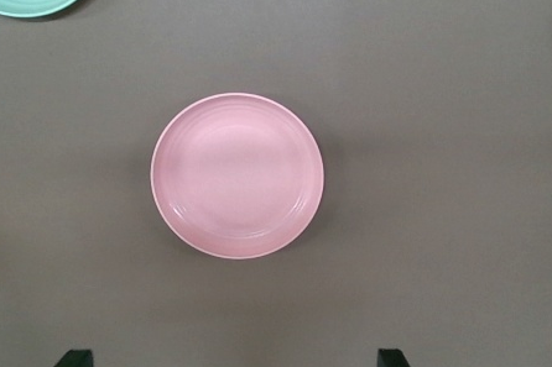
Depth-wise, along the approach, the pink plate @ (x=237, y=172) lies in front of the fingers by 0.412 metres.
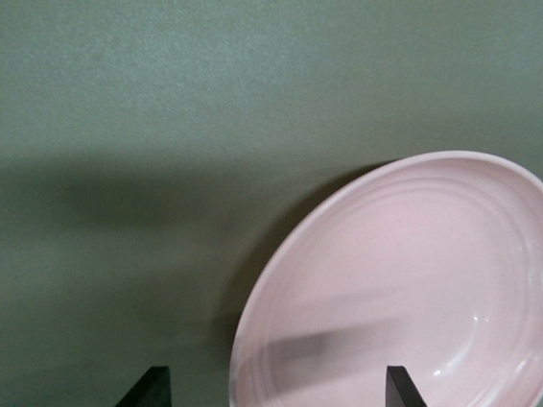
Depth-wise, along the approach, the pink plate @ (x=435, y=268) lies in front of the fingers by 0.038 metres.
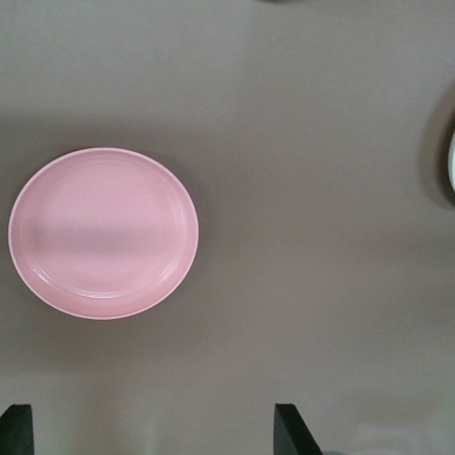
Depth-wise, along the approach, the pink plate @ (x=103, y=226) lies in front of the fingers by 0.294 metres.
